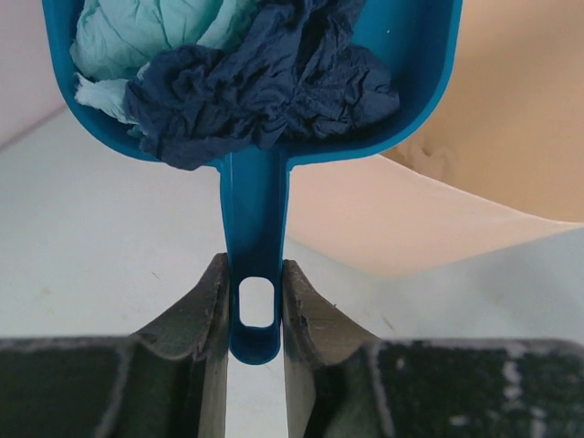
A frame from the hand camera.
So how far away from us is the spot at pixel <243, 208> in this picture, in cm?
Maybe 12.2 centimetres.
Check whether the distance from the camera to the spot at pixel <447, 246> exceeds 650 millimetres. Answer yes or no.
no
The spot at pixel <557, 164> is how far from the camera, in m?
Close to 0.249 metres.
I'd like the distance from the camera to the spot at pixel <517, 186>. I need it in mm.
Roughly 279 millimetres.
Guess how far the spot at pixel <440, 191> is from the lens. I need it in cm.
About 18.2 centimetres from the camera.
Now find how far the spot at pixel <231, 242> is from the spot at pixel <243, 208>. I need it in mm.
Just about 12 millimetres.
